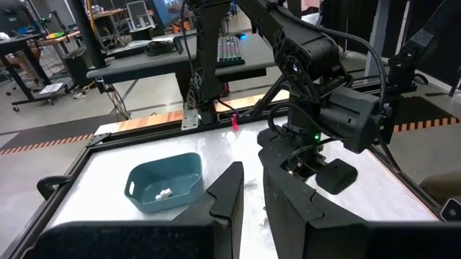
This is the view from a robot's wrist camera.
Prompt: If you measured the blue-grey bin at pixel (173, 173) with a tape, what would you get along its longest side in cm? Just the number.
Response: 16.0

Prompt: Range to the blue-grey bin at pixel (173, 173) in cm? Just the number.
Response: 53.0

